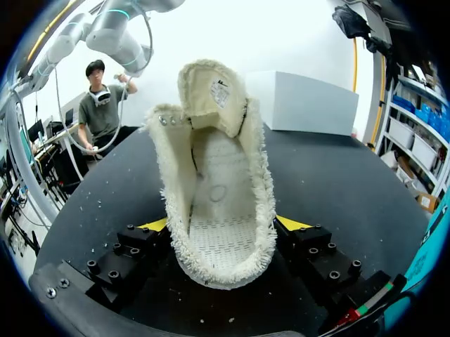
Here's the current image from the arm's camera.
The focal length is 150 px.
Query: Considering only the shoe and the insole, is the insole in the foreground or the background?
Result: the foreground
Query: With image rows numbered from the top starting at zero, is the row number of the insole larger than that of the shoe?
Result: yes
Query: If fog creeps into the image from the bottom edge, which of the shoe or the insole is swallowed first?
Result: the insole
